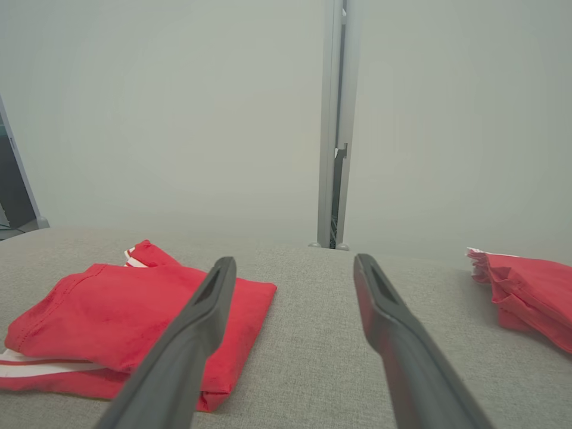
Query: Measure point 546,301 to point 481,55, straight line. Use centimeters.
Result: approximately 51.8 centimetres
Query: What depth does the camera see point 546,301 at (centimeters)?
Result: approximately 25.3 centimetres
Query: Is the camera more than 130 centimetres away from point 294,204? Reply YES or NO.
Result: NO
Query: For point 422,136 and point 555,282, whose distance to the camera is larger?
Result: point 422,136
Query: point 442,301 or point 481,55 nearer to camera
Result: point 442,301
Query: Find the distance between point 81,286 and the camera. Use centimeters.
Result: approximately 28.5 centimetres
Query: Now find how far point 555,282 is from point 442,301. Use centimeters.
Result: approximately 13.1 centimetres
